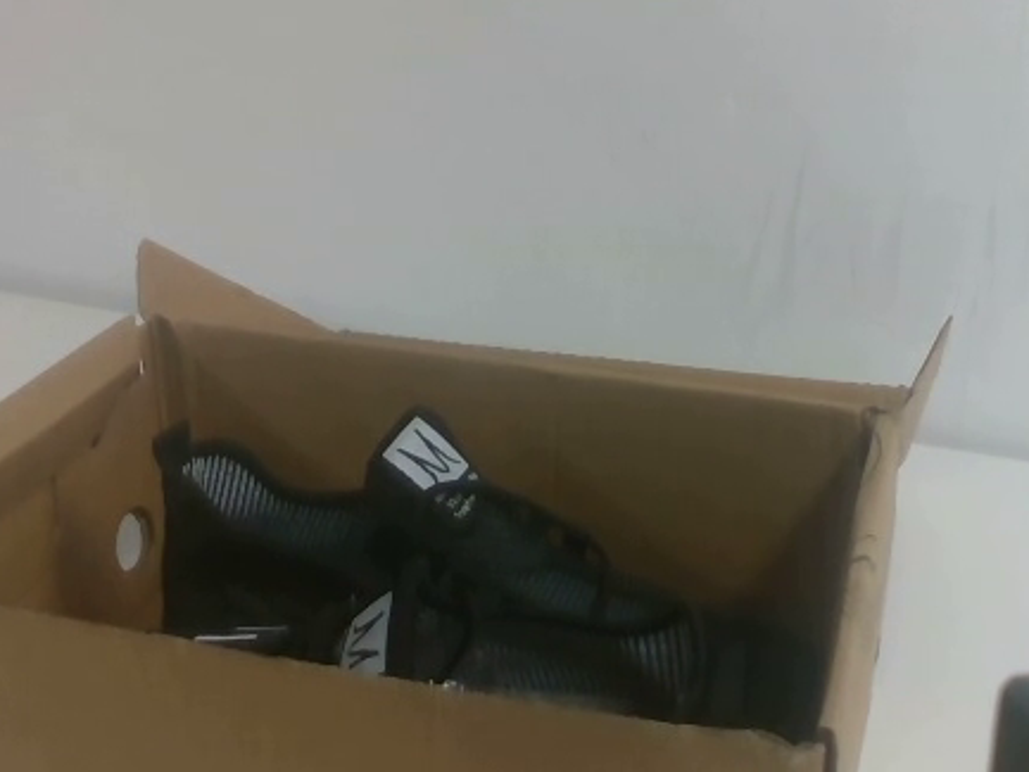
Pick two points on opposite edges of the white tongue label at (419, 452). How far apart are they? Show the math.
Actual span: about 2.6 cm
Edges: (400, 435), (453, 482)
Span in pixels = sqrt((453 - 400)^2 + (482 - 435)^2) = 71 px
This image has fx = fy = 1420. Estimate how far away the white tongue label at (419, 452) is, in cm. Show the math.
Depth = focal length * actual span / span in pixels = 1420 * 2.6 / 71 = 52.0 cm
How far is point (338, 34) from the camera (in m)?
0.821
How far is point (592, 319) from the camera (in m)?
0.853
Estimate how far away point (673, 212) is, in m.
0.802
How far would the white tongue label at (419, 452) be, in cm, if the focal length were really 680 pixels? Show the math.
Depth = focal length * actual span / span in pixels = 680 * 2.6 / 71 = 24.9 cm
